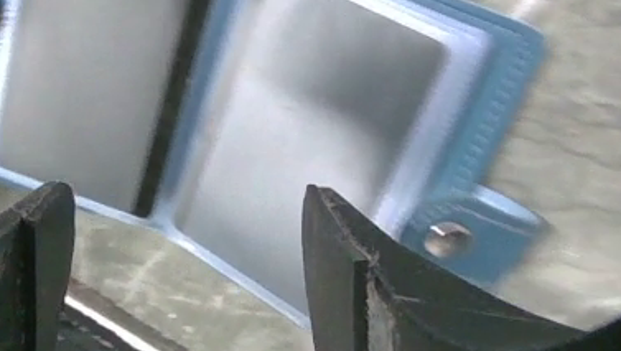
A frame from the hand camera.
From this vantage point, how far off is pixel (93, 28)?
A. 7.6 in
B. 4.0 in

A

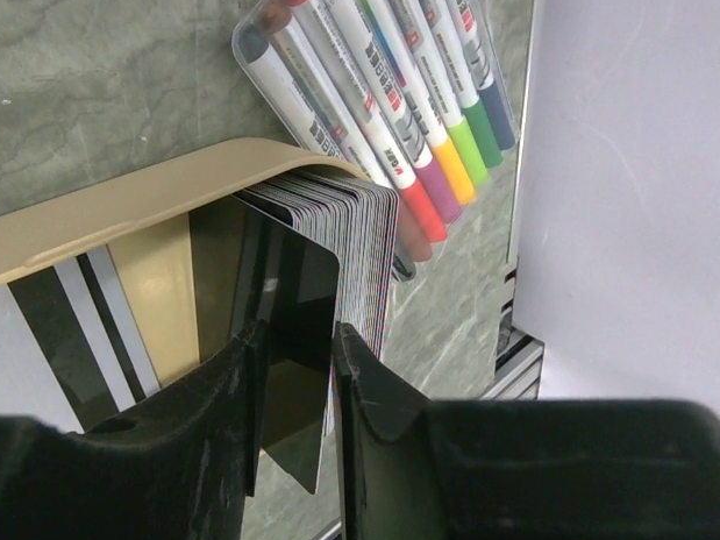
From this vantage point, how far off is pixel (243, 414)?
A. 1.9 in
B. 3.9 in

B

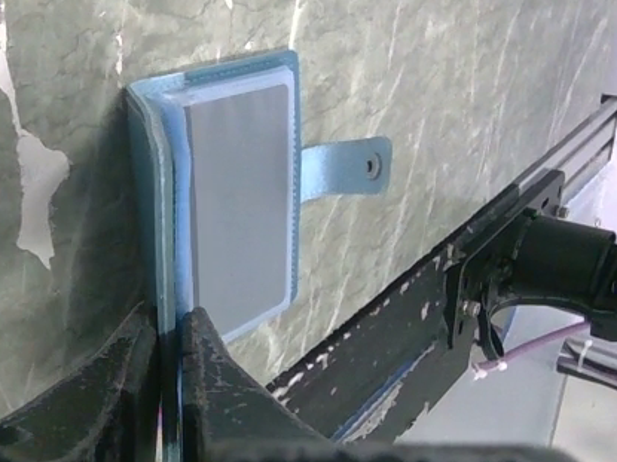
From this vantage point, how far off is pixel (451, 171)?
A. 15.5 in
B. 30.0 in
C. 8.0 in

A

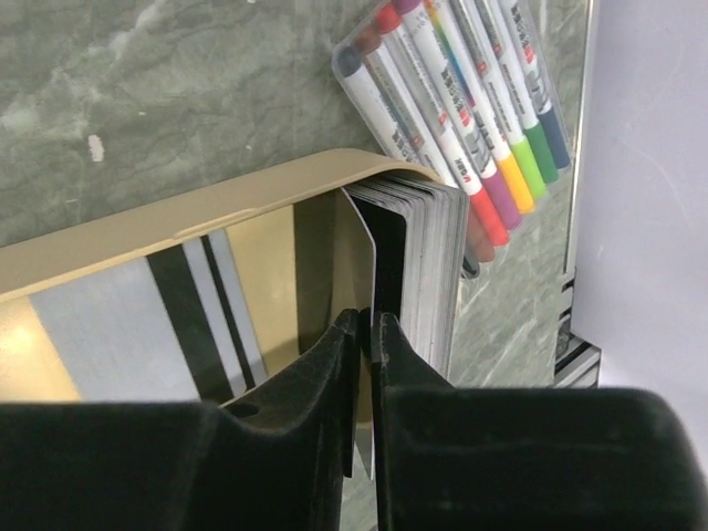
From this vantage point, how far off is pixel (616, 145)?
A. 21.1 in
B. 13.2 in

B

